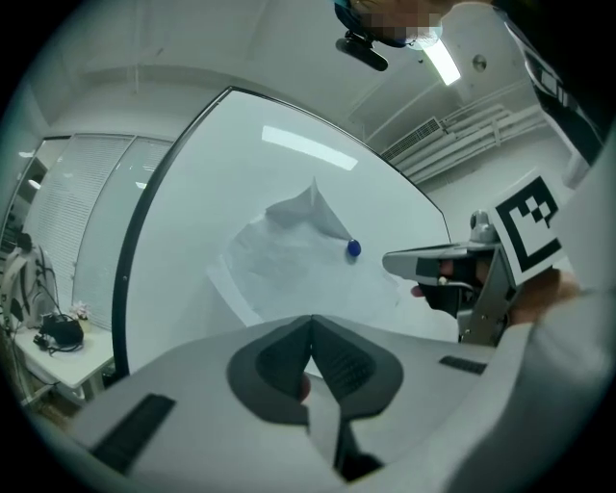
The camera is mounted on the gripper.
how far is it the paper @ <279, 260> to pixel <208, 204>
11.3 cm
Distance of pixel <436, 249> from the lens?
11.8 cm
Farther one, pixel <227, 306> or the paper @ <279, 260>?
the paper @ <279, 260>
I'd like to know how much farther pixel <268, 114> is than pixel <208, 204> from where the camera is.
9.1 cm
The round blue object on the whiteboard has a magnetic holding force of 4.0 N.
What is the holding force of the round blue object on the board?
4.0 N
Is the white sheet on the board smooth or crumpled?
Crumpled
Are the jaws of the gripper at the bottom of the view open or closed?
The gripper's jaws are nearly closed, with their tips together.
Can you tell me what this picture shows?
A fisheye view from a gripper facing a whiteboard with a crumpled white sheet and a round blue object on it, with a second gripper-like device on the right and a small table on the left.
